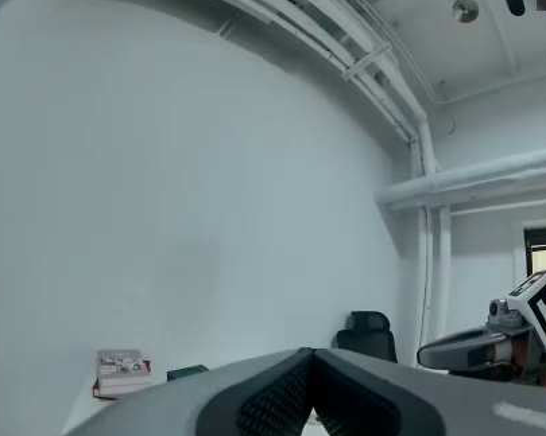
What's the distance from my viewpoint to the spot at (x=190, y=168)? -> About 96.1 cm from the camera.
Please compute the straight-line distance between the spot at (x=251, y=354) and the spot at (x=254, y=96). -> ~149.0 cm
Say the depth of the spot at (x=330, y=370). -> I'd estimate 7.8 cm.
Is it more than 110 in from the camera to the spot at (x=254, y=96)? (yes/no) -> No
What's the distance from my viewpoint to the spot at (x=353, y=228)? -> Approximately 146.8 cm.
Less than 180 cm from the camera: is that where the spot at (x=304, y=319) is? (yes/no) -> Yes
